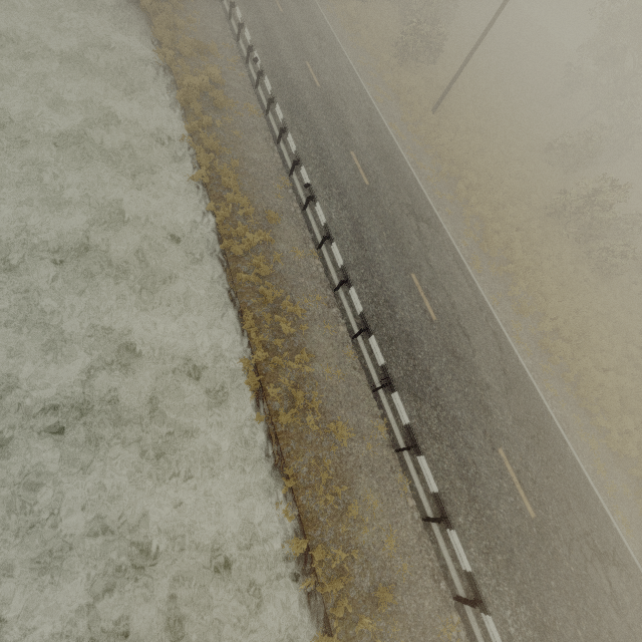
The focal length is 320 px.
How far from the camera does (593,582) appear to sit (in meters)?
10.3

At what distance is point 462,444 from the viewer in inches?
432

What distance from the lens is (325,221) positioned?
1255 centimetres

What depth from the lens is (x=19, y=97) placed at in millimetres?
12273

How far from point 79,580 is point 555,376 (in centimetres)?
1777

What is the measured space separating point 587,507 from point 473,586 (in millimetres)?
6344

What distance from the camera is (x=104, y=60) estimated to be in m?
14.5

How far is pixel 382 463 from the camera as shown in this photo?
10039 mm

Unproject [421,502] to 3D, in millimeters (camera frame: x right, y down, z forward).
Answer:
(3072, 5517, 9781)

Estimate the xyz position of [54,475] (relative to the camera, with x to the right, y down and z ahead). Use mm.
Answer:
(-6495, 3780, 7828)

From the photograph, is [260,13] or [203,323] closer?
[203,323]

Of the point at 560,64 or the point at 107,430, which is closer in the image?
the point at 107,430

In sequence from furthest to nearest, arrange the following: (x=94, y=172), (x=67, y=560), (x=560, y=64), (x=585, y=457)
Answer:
(x=560, y=64)
(x=585, y=457)
(x=94, y=172)
(x=67, y=560)

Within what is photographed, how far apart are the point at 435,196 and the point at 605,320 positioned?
11340mm

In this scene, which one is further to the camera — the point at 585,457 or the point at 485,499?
the point at 585,457

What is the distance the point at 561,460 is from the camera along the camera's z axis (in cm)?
1212

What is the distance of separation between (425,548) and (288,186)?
553 inches

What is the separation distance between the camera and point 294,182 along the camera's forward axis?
14.2m

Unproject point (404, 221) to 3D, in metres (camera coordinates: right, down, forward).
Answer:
(3.98, -4.75, 15.27)

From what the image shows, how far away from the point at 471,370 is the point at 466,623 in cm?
761

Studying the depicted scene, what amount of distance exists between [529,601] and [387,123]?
73.3 ft

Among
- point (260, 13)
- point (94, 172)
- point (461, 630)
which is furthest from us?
point (260, 13)

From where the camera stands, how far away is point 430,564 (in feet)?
30.2
